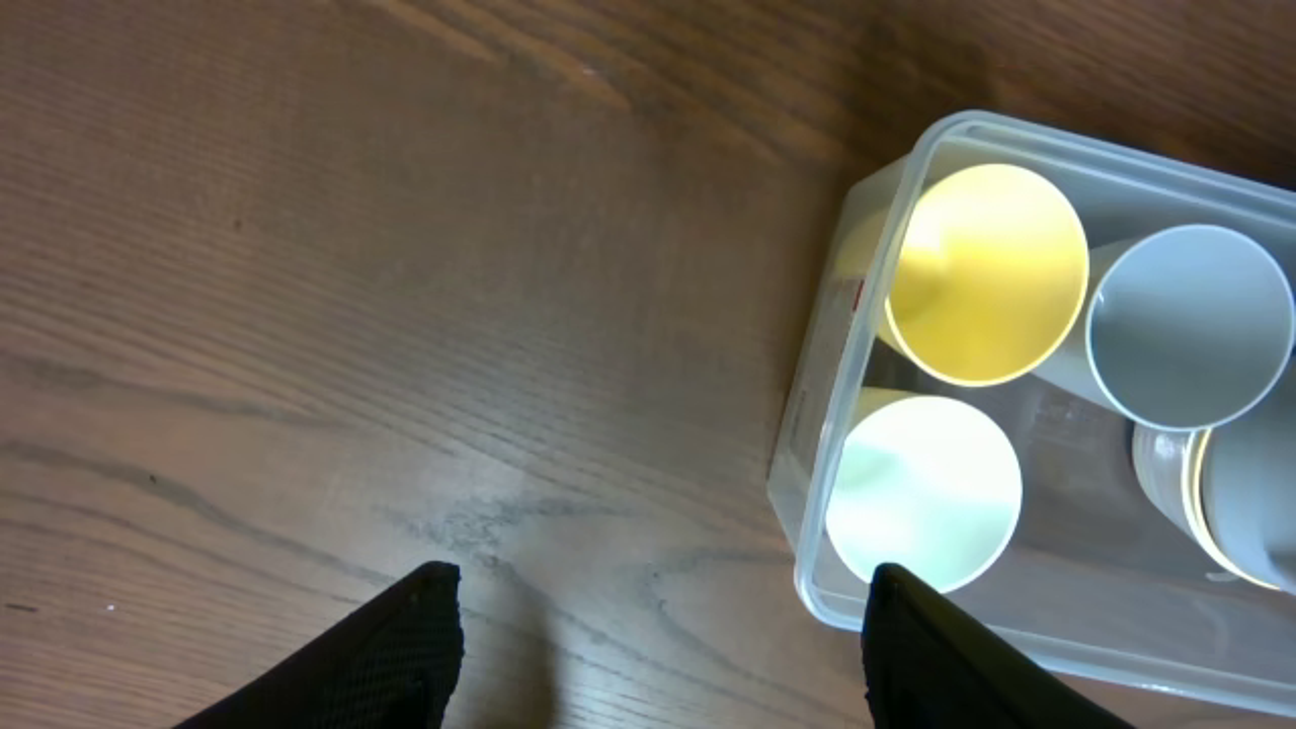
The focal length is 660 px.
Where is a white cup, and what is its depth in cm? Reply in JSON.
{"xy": [1171, 353], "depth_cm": 27.1}
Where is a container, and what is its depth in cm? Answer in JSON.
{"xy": [1104, 594], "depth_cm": 35.3}
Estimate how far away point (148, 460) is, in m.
0.308
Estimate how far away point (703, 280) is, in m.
0.313
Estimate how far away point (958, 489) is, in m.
0.245
